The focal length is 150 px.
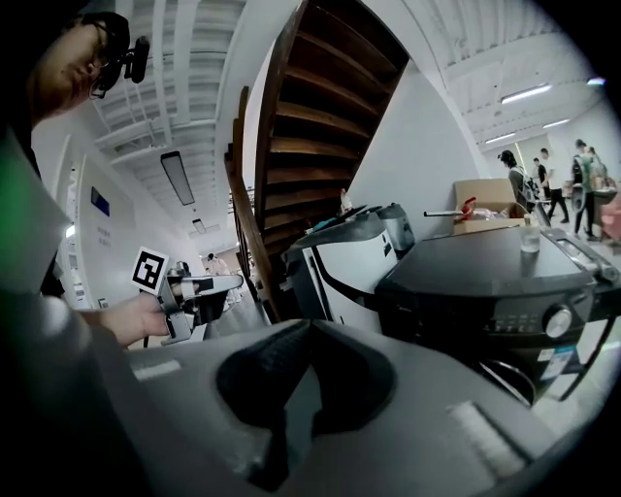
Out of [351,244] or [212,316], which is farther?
[351,244]

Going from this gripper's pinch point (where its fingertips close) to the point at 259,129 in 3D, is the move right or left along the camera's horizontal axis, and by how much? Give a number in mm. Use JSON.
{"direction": "left", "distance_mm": 388}

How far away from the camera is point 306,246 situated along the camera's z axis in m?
0.853

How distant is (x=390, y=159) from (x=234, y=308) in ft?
14.405

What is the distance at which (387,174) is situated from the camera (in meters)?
1.530

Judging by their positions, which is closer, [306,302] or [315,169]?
[306,302]

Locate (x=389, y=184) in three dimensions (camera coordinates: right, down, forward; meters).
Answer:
(0.952, -0.761, 1.566)

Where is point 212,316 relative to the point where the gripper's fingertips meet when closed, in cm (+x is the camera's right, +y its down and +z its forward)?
(-19.1, 8.7, 14.2)

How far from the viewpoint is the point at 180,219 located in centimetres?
287.6

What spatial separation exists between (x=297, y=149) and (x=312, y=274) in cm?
106.3

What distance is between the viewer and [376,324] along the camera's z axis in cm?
67.7

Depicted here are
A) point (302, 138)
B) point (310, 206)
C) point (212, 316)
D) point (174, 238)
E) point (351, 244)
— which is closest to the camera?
point (212, 316)

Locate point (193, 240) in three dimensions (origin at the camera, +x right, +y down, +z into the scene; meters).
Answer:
(-3.655, -0.239, 3.861)

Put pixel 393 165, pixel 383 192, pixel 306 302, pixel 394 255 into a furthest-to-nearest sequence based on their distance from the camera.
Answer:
pixel 383 192 → pixel 393 165 → pixel 306 302 → pixel 394 255

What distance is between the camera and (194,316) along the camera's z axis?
0.208m

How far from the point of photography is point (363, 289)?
2.303 feet

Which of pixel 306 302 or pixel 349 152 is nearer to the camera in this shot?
pixel 306 302

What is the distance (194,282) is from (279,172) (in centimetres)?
132.3

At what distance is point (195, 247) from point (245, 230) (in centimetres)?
369.1

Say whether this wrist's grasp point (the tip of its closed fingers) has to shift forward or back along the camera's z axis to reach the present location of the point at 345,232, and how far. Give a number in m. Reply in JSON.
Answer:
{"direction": "forward", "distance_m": 0.610}

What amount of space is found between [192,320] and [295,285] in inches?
33.42

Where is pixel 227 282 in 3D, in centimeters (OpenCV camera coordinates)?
(-14.4, 6.1, 23.1)

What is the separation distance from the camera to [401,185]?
4.832ft

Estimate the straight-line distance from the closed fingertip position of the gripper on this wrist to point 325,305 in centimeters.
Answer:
81.0

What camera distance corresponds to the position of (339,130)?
47.05 inches

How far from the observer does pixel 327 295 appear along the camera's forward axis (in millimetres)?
826

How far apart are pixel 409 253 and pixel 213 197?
355.7 centimetres
